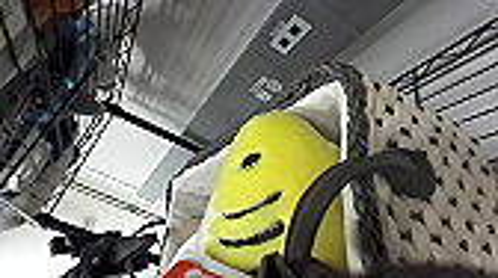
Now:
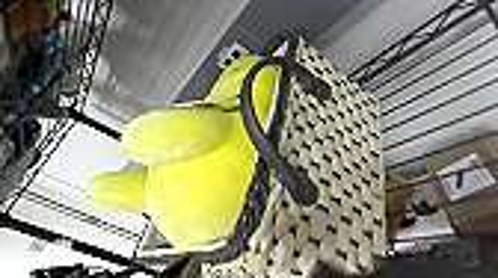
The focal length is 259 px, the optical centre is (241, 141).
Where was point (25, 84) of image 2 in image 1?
[58, 78]
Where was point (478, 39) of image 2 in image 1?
out of view
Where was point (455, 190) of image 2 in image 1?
out of view
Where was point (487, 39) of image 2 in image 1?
out of view
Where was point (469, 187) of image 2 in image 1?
out of view
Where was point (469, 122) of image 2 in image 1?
out of view
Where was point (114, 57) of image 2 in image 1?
[149, 44]
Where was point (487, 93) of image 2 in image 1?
out of view
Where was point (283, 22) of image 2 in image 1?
out of view
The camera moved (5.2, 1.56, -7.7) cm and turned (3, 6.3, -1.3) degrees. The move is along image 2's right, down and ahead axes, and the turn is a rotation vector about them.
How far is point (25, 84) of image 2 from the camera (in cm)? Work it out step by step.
In image 1: (58, 78)
Lens distortion: small
With the camera's turn undone = (58, 78) rotated by (-3, -6.3, 1.3) degrees = (16, 82)
Disparity in x = 16 - 25 = -9 px, too small to triangulate
Estimated depth: about 43.6 cm
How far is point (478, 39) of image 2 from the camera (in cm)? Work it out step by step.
In image 1: out of view, so can't triangulate
Estimated depth: about 43.3 cm
